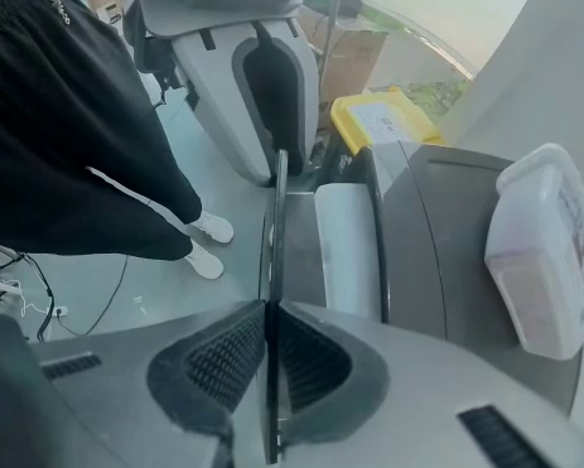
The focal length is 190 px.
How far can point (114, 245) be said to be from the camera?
312 mm

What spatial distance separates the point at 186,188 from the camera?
1.836 ft

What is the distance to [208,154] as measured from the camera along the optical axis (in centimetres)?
104.0

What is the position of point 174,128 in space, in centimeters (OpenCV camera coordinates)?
(-82.4, -73.5, 106.0)

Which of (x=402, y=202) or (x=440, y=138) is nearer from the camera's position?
(x=402, y=202)

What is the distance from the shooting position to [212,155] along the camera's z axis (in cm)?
104.0

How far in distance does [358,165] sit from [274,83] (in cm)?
9.5

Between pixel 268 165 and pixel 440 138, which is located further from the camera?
pixel 440 138

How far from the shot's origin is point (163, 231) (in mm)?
481

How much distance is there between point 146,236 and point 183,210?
244 mm

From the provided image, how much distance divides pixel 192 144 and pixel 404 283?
1.323 metres

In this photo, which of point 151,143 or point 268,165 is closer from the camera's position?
point 268,165

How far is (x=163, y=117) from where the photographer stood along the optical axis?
1.072 metres

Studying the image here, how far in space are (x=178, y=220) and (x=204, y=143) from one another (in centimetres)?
54.3

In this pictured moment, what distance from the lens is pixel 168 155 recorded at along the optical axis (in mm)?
379

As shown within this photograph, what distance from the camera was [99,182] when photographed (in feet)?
0.790

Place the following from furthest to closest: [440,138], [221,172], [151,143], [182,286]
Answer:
1. [221,172]
2. [182,286]
3. [440,138]
4. [151,143]

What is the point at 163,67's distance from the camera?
0.242 ft

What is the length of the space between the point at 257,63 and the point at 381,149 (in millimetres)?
110

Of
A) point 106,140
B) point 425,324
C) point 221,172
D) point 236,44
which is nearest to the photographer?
point 236,44

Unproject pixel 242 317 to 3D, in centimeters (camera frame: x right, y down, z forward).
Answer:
(-2.4, 4.2, 9.0)

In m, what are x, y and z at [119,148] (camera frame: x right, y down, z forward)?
(-0.309, -0.146, 0.238)

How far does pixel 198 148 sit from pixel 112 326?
1155 millimetres
